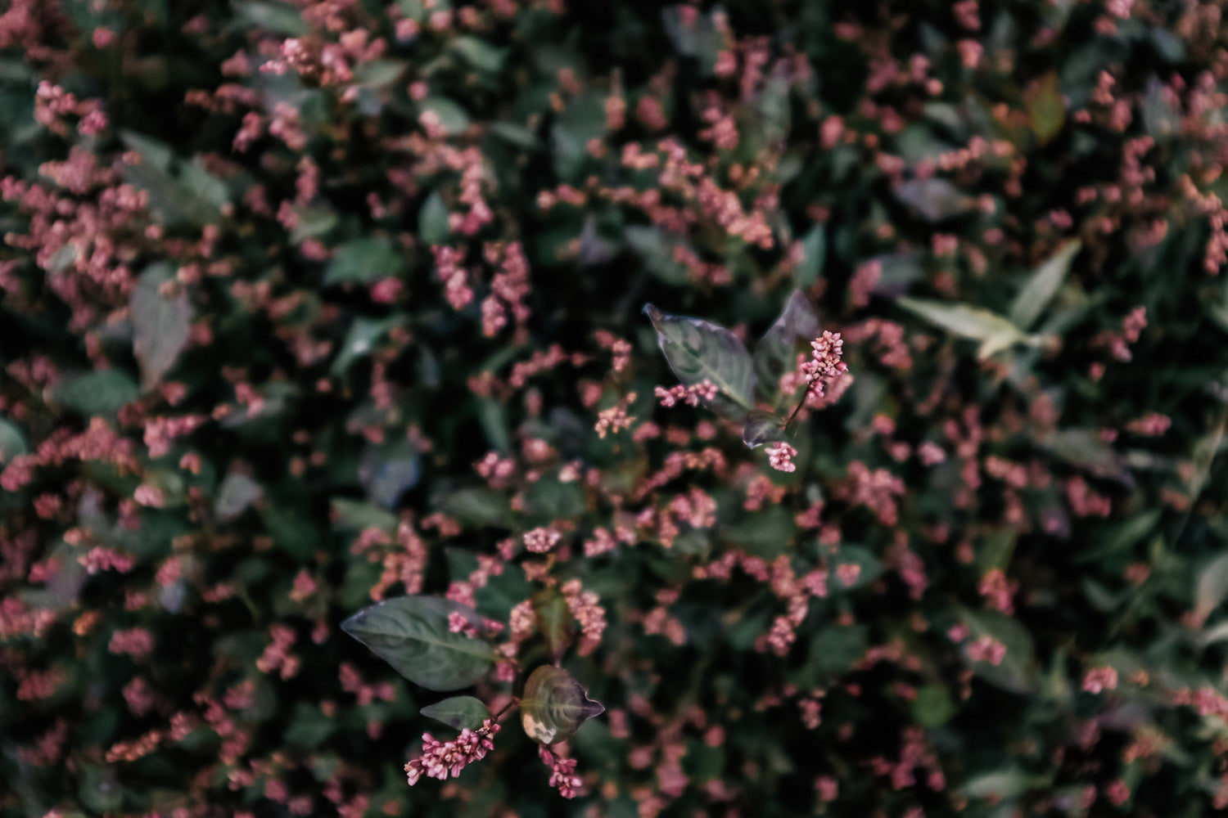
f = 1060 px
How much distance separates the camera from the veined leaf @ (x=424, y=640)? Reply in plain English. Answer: The camera sees the veined leaf @ (x=424, y=640) at a depth of 0.395 m.
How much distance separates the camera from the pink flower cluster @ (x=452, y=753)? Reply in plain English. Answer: The camera sees the pink flower cluster @ (x=452, y=753) at a depth of 0.352 m.
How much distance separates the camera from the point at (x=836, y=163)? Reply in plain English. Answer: The camera sees the point at (x=836, y=163) at a depth of 0.535 m.
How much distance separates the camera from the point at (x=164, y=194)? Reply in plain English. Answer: The camera sees the point at (x=164, y=194) at a depth of 0.488 m.
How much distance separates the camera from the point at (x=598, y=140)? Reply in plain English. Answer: The camera sees the point at (x=598, y=140) at a depth of 0.520 m.
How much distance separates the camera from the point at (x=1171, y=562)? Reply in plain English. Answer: The camera sees the point at (x=1171, y=562) at a depth of 0.520 m.
